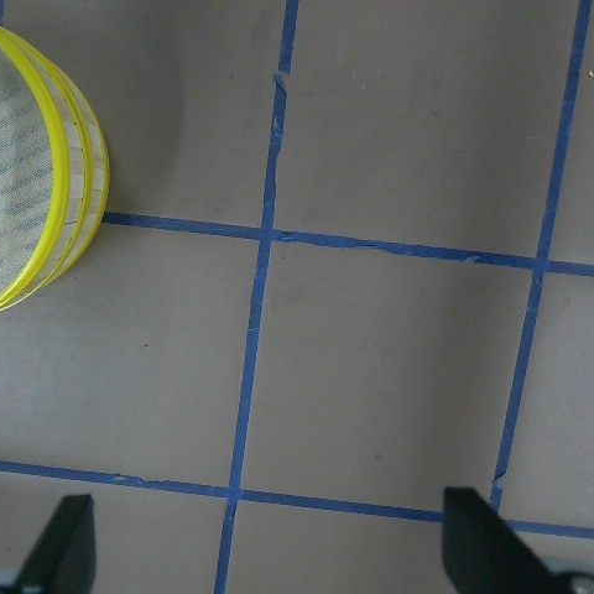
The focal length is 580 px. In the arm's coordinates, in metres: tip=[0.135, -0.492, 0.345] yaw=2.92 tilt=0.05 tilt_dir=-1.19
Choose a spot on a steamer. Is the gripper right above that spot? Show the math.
Steamer: at (78, 187)
Where the gripper would land: (247, 334)
Offset right in the image ≈ -0.116 m
Offset up in the image ≈ 0.118 m
Image right, in the arm's axes = (cos(yaw), sin(yaw)) = (cos(2.92), sin(2.92)) = (-0.976, 0.220)
Image up, in the arm's axes = (-sin(yaw), cos(yaw)) = (-0.220, -0.976)
Move = offset right × image right + offset up × image up = -0.116 × (-0.976, 0.220) + 0.118 × (-0.220, -0.976) = (0.087, -0.141) m
Target = tip + move = (0.135, -0.492) + (0.087, -0.141) = (0.222, -0.633) m
Distance to move = √(0.087² + (-0.141)²) = 0.166 m
Lined up (within 0.02 m)? 0.166 ≥ 0.02, so no
